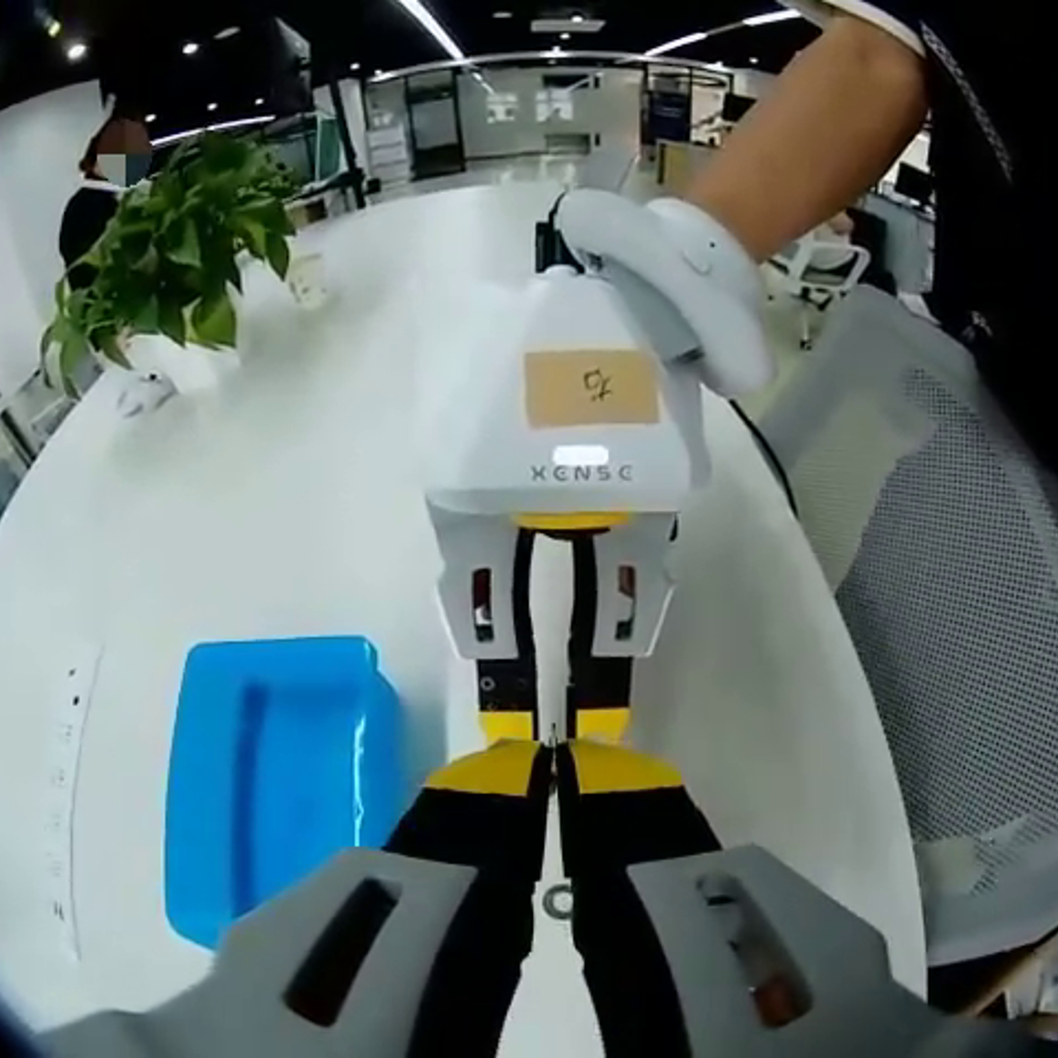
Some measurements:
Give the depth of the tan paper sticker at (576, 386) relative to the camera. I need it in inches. Its depth is about 3.3 inches.
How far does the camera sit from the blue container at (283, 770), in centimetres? Roughly 20.4 centimetres from the viewpoint.
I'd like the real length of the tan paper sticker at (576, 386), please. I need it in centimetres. Around 2.5 centimetres long.
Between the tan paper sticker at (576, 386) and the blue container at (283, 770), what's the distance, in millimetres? Best guess: 253 millimetres.
